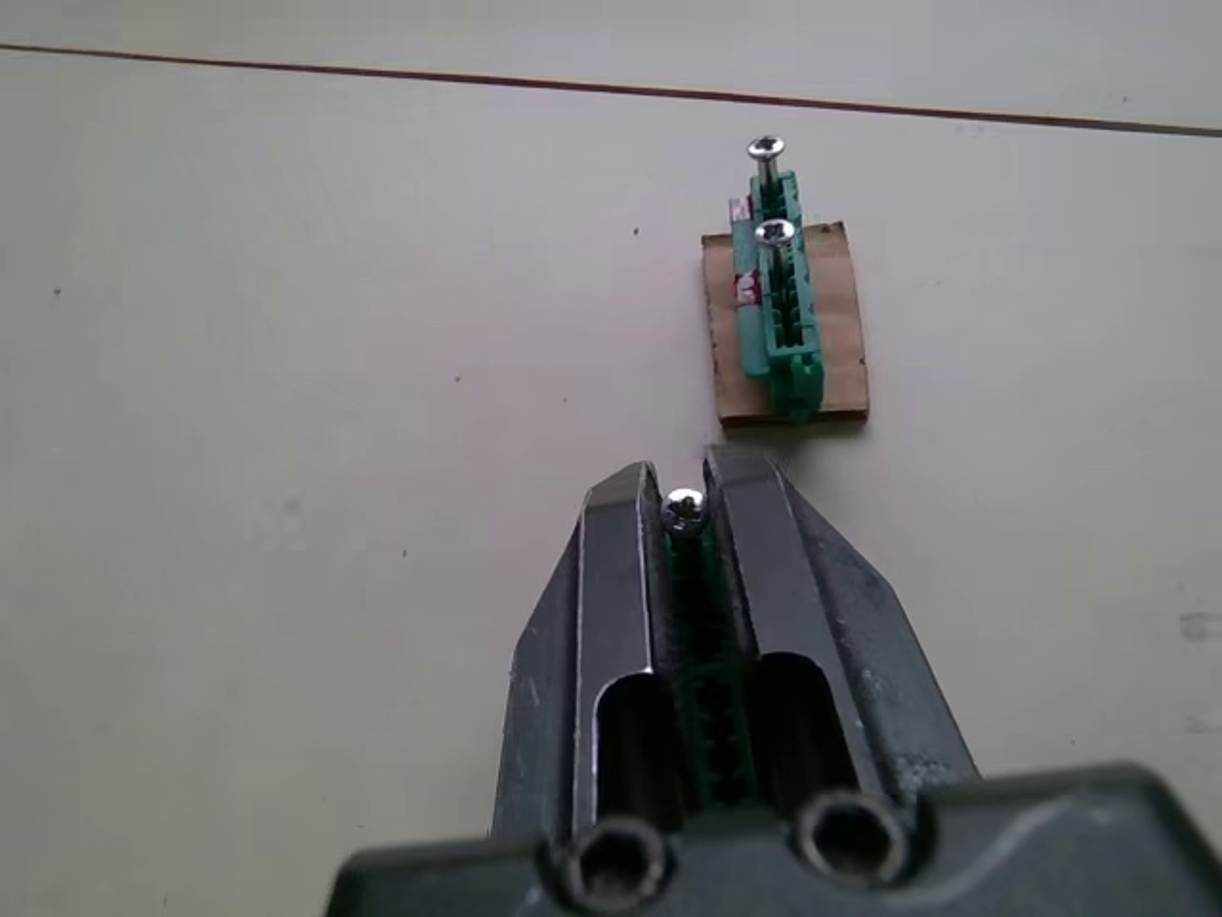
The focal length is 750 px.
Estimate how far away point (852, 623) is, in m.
0.065
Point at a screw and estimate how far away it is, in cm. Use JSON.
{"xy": [684, 514], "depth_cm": 9.7}
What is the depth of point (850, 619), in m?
0.066
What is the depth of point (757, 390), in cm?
13.1
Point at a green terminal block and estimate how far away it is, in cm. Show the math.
Pixel: (774, 295)
Edges: (753, 142), (790, 420)
Apparent size = sqrt((790 - 753)**2 + (420 - 142)**2) = 280 px
True size ~ 4.8 cm
Depth = focal length * true size / apparent size = 750 * 4.8 / 280 = 12.9 cm
